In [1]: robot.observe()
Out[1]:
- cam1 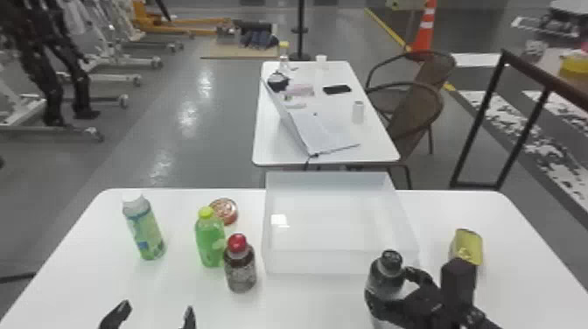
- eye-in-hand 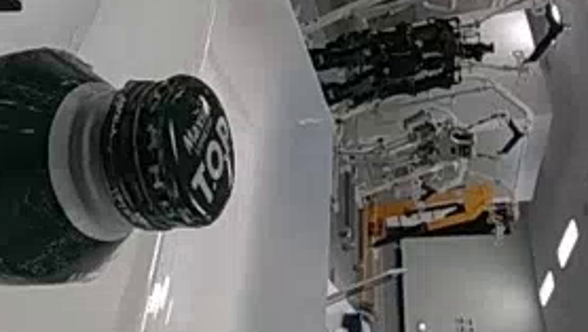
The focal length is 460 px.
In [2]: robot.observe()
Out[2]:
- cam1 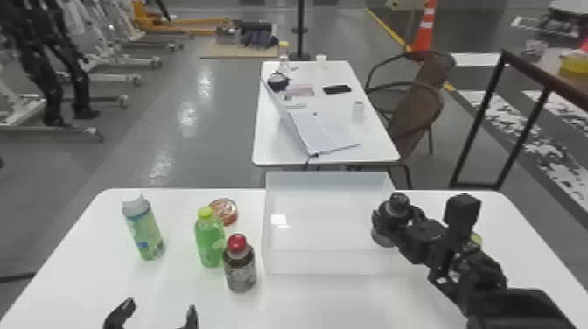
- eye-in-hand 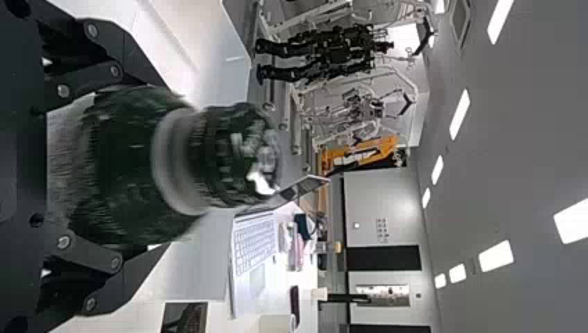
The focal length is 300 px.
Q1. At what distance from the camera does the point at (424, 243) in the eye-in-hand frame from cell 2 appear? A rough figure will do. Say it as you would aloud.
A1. seven thousand three hundred forty-eight millimetres

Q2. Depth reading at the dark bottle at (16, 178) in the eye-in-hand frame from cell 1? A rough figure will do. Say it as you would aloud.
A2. ninety-eight millimetres

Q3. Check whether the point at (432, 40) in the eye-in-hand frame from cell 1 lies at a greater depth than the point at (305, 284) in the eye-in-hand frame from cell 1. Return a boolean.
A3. true

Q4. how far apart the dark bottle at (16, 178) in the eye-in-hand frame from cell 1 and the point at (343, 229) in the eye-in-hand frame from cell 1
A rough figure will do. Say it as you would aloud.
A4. four thousand six hundred forty-five millimetres

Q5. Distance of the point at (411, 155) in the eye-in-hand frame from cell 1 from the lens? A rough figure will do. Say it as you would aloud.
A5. four thousand fifty-five millimetres

